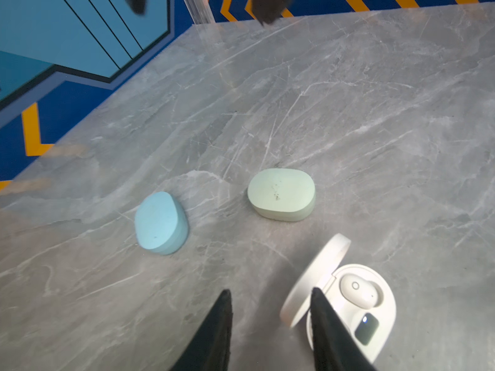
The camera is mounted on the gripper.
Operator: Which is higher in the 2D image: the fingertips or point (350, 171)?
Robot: Point (350, 171)
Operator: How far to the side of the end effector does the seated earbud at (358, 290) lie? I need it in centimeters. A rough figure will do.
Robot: Right by 5 centimeters
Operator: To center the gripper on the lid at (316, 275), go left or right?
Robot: Right
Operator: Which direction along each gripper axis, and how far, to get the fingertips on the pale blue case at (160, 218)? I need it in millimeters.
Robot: Left by 104 millimeters, down by 27 millimeters, forward by 95 millimeters
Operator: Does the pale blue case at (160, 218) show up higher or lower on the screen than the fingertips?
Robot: Higher
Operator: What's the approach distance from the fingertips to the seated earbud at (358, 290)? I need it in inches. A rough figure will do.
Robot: 1 inch
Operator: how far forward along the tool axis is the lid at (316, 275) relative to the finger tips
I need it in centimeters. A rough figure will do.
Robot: 2 centimeters
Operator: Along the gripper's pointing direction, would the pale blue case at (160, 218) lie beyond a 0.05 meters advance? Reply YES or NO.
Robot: YES
